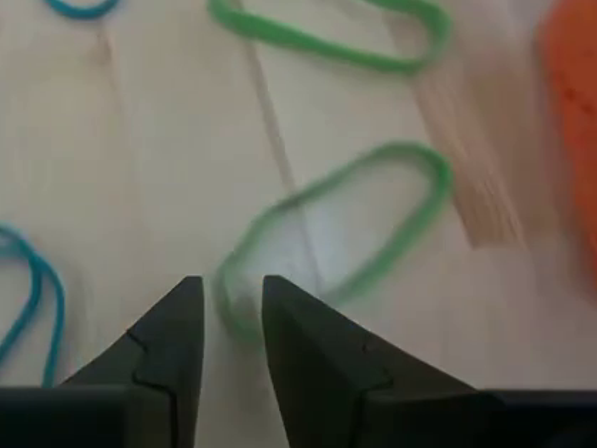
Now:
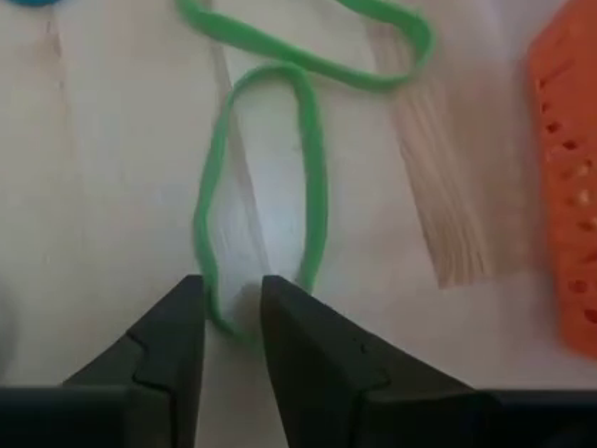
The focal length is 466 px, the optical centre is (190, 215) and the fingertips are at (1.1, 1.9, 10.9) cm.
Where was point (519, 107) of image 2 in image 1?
[534, 82]
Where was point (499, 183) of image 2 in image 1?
[522, 152]
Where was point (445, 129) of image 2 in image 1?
[465, 104]
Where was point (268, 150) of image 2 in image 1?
[303, 134]
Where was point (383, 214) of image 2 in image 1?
[413, 185]
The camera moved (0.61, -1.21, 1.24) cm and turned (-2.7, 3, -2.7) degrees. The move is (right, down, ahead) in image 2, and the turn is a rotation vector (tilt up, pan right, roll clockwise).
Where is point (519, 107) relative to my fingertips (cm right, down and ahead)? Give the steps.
Same point in image 1: (534, 82)
Lens distortion: small
Corrected for the turn = (534, 82) rotated by (2.7, -3, 2.7) degrees = (508, 79)
Disparity in y = 79 − 107 = -28 px
Pixels from centre = 79 − 215 = -136 px
Depth = (focal length × move down − pixels from centre × move ahead) ÷ disparity = (466 × (-1.21) − (-136) × 1.24) ÷ (-28) = (-563.86 − (-168.64)) ÷ (-28) = -395.22 ÷ (-28) = 14.1 cm
Right of the camera = (x − centre x) × depth ÷ focal length = (519 − 190) × 14.1 ÷ 466 = 10.0 cm
Down from the camera = (y − centre y) × depth ÷ focal length = (107 − 215) × 14.1 ÷ 466 = -3.3 cm
Offset = (right, down, depth) − fingertips = (10.0, -3.3, 14.1) − (1.1, 1.9, 10.9) = (8.9, -5.2, 3.2) cm
Between the fingers? no
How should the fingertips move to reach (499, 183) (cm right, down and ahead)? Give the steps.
Same point in image 1: (522, 152)
Lens distortion: small
Corrected for the turn = (522, 152) rotated by (2.7, -3, 2.7) degrees = (492, 147)
Disparity in y = 147 − 183 = -36 px
Pixels from centre = 147 − 215 = -68 px
Depth = (focal length × move down − pixels from centre × move ahead) ÷ disparity = (466 × (-1.21) − (-68) × 1.24) ÷ (-36) = (-563.86 − (-84.32)) ÷ (-36) = -479.54 ÷ (-36) = 13.3 cm
Right of the camera = (x − centre x) × depth ÷ focal length = (499 − 190) × 13.3 ÷ 466 = 8.8 cm
Down from the camera = (y − centre y) × depth ÷ focal length = (183 − 215) × 13.3 ÷ 466 = -0.9 cm
Offset = (right, down, depth) − fingertips = (8.8, -0.9, 13.3) − (1.1, 1.9, 10.9) = (7.7, -2.8, 2.4) cm
Between the fingers? no
